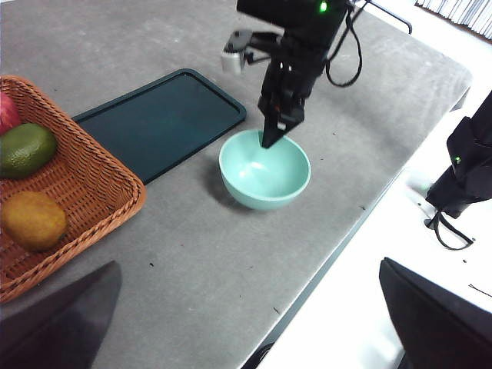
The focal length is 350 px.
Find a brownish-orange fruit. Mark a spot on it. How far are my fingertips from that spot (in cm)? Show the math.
Where the fingertips would meet: at (254, 268), depth ≈ 12.3 cm
Brownish-orange fruit: at (32, 220), depth ≈ 36.8 cm
Forward = object depth - fingertip depth = 36.8 - 12.3 = 24.5 cm
Right of the fingertips ≈ -23.1 cm
Down from the fingertips ≈ 0.7 cm
Straight-line distance = √(forward² + right² + down²) = √(24.5² + (-23.1)² + 0.7²) = 33.7 cm
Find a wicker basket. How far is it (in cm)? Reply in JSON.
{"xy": [108, 193], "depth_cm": 43.6}
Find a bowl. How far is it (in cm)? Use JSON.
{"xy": [265, 171], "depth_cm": 51.7}
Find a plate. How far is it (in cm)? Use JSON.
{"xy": [161, 119], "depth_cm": 56.7}
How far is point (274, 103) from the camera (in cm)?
44.8
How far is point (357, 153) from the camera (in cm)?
61.2
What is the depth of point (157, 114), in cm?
57.3
